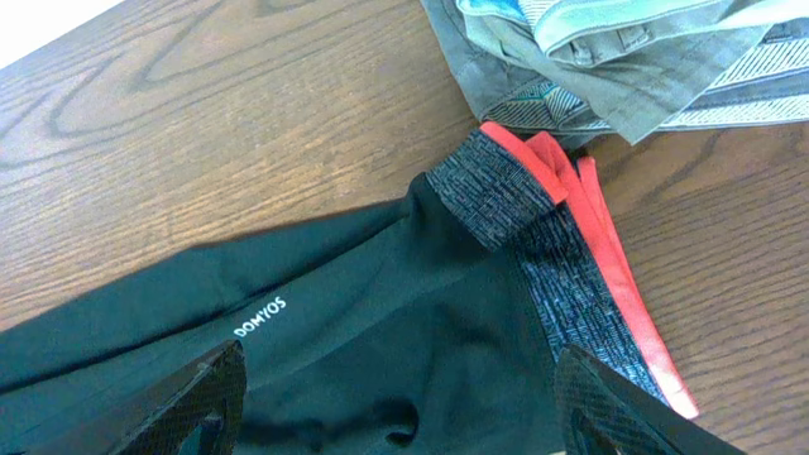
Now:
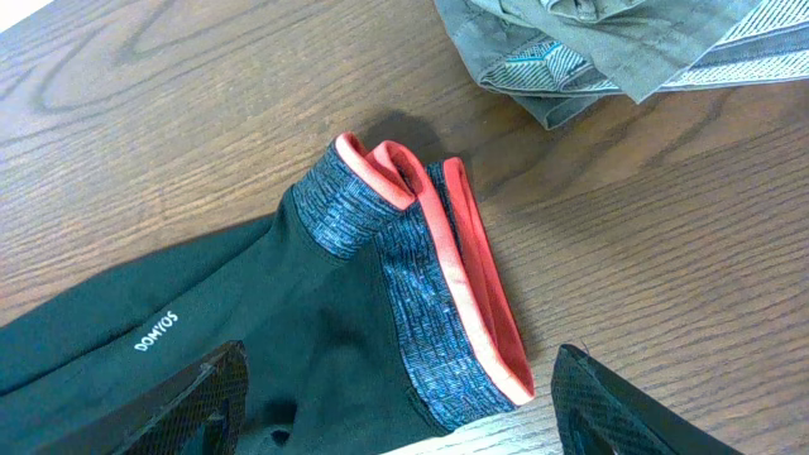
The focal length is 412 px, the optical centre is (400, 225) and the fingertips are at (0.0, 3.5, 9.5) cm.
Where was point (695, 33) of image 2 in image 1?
[686, 79]
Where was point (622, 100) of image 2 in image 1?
[617, 139]
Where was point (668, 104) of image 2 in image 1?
[661, 143]
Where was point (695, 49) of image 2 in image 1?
[686, 95]
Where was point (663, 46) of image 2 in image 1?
[655, 91]
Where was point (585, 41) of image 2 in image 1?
[582, 85]
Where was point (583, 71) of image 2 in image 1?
[580, 111]
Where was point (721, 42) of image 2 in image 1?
[710, 87]
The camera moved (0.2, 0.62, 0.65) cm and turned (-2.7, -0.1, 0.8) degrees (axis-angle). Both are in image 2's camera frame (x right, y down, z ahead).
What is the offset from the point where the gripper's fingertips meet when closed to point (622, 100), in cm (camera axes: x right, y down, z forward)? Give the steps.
In image 1: (617, 139)
Lens distortion: small
With the camera's turn undone = (617, 139) rotated by (2.7, 0.1, -0.8) degrees = (619, 115)
Shift in y = 115 - 100 = 15 px
Pixels from centre = 115 - 225 = -110 px
Depth = (focal length · move down - pixels from centre · move ahead) / shift = (412 · 0.62 - (-110) · 0.65) / 15 = (255.44 - (-71.5)) / 15 = 326.94 / 15 = 21.8 cm
Right of the camera ≈ 11.9 cm
Down from the camera ≈ -6.7 cm
From the fingertips = (right, down, depth) - fingertips = (11.9, -6.7, 21.8) - (0.0, 3.5, 9.5) = (11.9, -10.2, 12.3) cm
Between the fingers? no
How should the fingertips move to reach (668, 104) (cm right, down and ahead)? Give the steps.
In image 1: (661, 143)
Lens distortion: small
With the camera's turn undone = (661, 143) rotated by (2.7, 0.1, -0.8) degrees = (664, 119)
Shift in y = 119 - 104 = 15 px
Pixels from centre = 119 - 225 = -106 px
Depth = (focal length · move down - pixels from centre · move ahead) / shift = (412 · 0.62 - (-106) · 0.65) / 15 = (255.44 - (-68.9)) / 15 = 324.34 / 15 = 21.6 cm
Right of the camera ≈ 14.2 cm
Down from the camera ≈ -6.5 cm
From the fingertips = (right, down, depth) - fingertips = (14.2, -6.5, 21.6) - (0.0, 3.5, 9.5) = (14.2, -10.0, 12.1) cm
Between the fingers? no
